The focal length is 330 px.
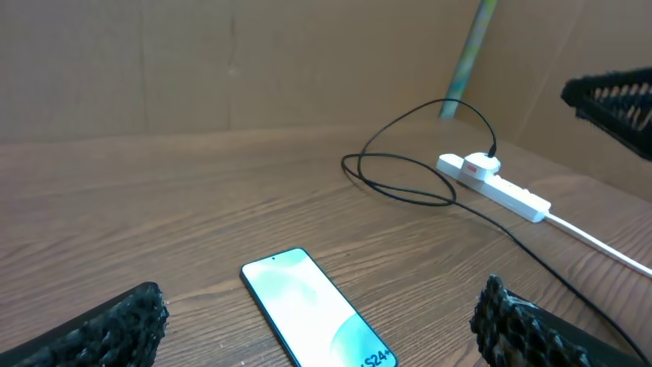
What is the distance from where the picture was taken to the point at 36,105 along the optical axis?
18.52 inches

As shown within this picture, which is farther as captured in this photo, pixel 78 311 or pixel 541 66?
pixel 541 66

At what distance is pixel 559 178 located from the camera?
745 mm

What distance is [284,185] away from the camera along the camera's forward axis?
0.501m

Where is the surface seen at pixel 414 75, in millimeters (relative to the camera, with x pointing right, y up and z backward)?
(233, 289, -879)

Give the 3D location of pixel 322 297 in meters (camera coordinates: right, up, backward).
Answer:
(-0.004, -0.107, -0.314)

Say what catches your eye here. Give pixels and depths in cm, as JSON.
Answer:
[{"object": "pale green pole", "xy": [471, 46], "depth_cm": 95.3}]

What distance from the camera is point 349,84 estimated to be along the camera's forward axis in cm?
77.1

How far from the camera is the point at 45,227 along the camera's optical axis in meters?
0.338

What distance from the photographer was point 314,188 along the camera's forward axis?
508 mm

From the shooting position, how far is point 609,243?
0.525 m

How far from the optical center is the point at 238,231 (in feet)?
1.271

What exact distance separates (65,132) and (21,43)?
12.7cm

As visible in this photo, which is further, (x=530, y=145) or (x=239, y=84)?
(x=530, y=145)

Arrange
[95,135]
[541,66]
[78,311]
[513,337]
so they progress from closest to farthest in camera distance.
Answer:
[513,337] < [78,311] < [95,135] < [541,66]

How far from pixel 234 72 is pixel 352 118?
32.1cm

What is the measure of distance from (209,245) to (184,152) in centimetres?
23.6

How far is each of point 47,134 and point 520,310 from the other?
24.90 inches
